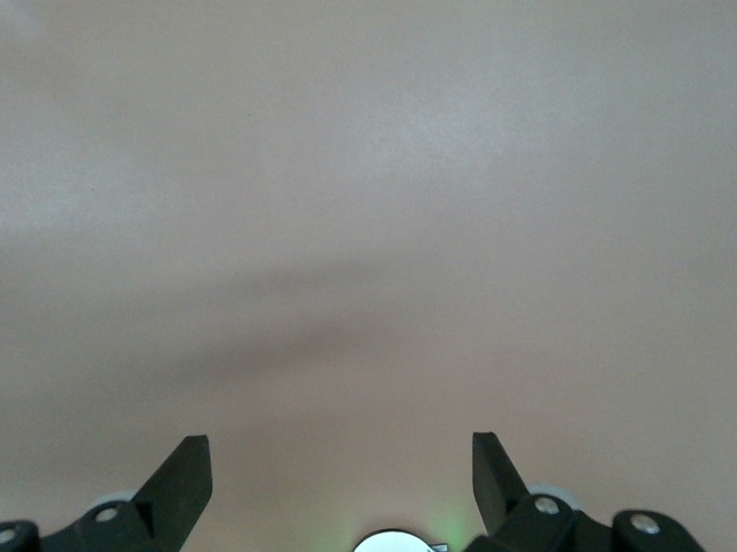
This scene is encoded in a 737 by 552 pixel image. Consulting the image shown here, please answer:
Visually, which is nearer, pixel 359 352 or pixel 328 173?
pixel 328 173

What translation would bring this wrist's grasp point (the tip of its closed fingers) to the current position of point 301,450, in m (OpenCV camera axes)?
(-0.100, 0.213, 0.537)

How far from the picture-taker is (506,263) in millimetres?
635

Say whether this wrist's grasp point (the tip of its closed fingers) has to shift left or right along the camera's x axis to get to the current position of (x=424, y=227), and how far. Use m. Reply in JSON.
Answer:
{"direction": "right", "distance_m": 0.085}

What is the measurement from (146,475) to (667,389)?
82.4cm

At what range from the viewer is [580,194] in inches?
24.13

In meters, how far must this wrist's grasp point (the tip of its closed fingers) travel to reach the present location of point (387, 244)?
0.482

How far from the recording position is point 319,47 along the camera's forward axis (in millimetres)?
579

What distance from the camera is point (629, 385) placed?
66.9cm

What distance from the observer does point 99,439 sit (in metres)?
0.700

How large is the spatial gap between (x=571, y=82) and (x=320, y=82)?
1.087ft

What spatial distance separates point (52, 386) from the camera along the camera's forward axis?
68.0cm

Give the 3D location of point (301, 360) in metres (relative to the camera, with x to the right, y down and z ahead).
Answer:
(-0.106, 0.124, 0.670)

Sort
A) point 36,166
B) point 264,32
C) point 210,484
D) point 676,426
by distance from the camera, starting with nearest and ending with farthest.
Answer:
point 210,484 → point 264,32 → point 36,166 → point 676,426

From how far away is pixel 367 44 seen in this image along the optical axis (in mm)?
578

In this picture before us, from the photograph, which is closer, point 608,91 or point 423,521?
point 608,91

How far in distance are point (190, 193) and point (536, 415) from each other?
606 millimetres

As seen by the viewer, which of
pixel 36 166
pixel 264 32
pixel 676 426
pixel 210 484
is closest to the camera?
pixel 210 484

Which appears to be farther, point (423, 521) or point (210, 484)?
point (423, 521)

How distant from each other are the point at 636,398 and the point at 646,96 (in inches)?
17.16

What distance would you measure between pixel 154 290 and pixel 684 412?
0.817m

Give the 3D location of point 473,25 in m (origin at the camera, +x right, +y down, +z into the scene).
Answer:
(0.132, -0.326, 0.570)

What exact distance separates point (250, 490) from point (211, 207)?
0.454 m

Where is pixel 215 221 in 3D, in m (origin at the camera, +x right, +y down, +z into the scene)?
(-0.219, -0.080, 0.628)

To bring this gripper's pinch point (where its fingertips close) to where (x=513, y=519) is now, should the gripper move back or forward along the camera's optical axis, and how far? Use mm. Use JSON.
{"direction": "back", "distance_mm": 63}

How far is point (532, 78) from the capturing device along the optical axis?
583 mm

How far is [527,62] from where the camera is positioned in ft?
1.898
